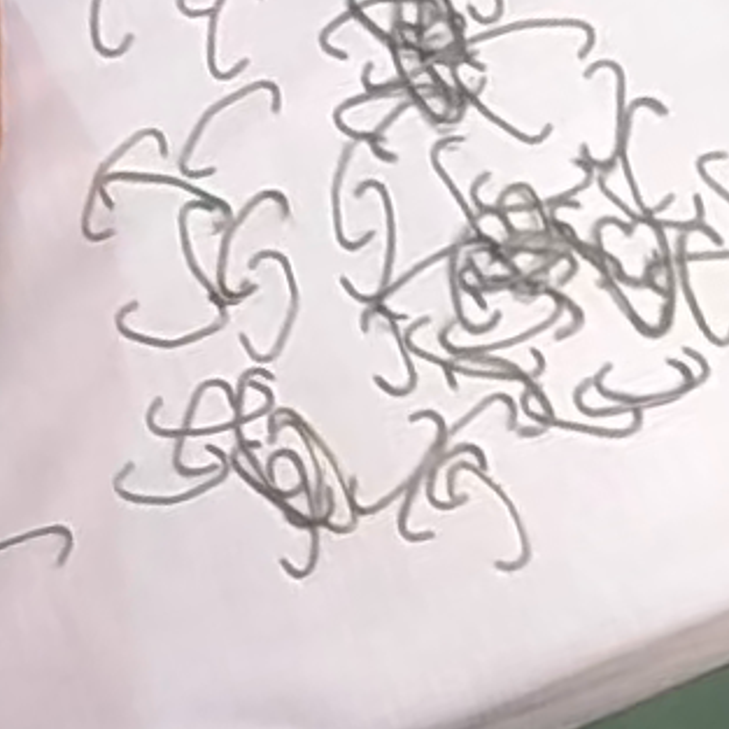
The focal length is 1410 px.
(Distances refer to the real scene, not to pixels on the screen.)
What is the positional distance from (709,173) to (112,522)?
20.4cm

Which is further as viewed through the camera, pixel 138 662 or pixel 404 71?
pixel 404 71

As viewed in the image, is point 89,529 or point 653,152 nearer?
point 89,529

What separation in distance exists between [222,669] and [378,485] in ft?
0.221

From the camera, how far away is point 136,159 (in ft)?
1.369

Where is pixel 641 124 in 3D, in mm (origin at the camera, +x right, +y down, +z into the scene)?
(83, -72, 433)

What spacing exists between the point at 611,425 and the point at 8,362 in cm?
17.4

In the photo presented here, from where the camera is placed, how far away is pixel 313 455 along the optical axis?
0.399 m

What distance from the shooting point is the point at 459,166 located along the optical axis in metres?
0.425

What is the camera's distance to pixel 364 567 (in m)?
0.392

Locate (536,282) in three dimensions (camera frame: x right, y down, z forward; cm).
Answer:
(5.0, -2.4, 41.7)

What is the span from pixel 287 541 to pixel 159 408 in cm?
5.3

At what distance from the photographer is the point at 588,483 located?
0.405 metres

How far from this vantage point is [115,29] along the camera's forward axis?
1.399 ft

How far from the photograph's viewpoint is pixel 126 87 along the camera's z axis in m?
0.423

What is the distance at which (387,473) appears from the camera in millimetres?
399

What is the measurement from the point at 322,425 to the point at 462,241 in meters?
0.069

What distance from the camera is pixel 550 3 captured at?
0.441m

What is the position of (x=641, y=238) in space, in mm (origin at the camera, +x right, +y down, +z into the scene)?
(81, -37, 423)

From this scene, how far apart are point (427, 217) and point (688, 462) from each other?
0.337ft

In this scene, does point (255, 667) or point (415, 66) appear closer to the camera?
point (255, 667)
